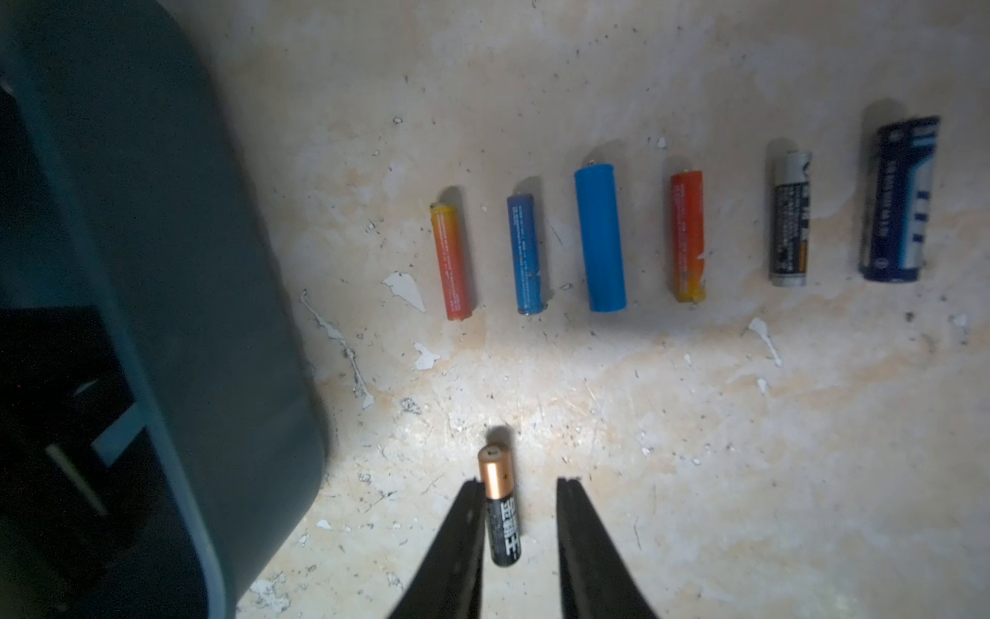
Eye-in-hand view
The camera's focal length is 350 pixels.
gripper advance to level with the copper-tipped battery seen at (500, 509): 3.2 centimetres
